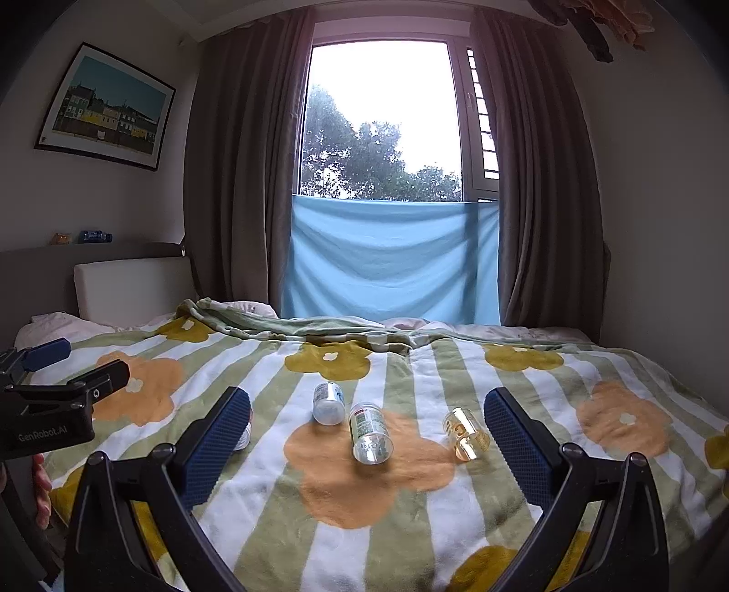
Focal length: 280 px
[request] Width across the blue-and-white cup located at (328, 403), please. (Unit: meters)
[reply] approximately 0.06 metres
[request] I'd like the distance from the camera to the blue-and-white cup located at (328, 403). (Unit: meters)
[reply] approximately 0.50 metres
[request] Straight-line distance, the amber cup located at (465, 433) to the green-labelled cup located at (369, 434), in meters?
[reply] approximately 0.15 metres
